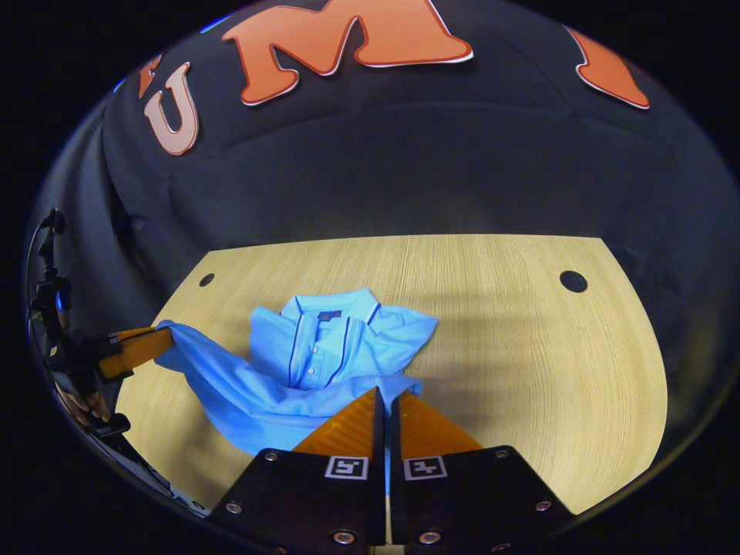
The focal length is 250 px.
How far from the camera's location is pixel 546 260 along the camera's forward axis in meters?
0.359

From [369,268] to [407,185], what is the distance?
182 mm

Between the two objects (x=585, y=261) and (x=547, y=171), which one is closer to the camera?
(x=547, y=171)

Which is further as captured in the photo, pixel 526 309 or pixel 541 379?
pixel 526 309

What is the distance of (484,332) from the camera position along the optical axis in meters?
0.293

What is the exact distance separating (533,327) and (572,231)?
26.4cm

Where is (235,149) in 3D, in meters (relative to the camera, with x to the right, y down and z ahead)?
(-0.265, -0.281, 0.369)

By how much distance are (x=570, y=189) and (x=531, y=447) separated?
0.422m

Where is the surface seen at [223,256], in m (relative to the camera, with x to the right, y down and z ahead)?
(-0.453, -0.076, 0.668)

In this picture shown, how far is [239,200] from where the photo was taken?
1.614 ft

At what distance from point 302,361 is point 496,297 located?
0.293m

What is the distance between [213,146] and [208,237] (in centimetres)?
37.9

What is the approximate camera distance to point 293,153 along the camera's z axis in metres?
0.367

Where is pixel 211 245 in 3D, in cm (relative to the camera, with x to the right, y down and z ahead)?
(-52.1, -12.2, 68.9)

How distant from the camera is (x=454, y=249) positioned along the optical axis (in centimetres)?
43.9

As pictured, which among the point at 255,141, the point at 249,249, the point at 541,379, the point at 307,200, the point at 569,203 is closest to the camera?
the point at 541,379

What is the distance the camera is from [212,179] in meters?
0.445

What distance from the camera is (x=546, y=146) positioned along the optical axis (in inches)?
9.43

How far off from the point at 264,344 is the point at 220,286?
0.970 feet

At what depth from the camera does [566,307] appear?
278mm

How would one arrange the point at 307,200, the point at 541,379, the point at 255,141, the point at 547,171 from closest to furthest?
the point at 541,379 → the point at 547,171 → the point at 255,141 → the point at 307,200

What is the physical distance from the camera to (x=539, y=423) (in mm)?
177

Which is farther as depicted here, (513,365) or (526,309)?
(526,309)
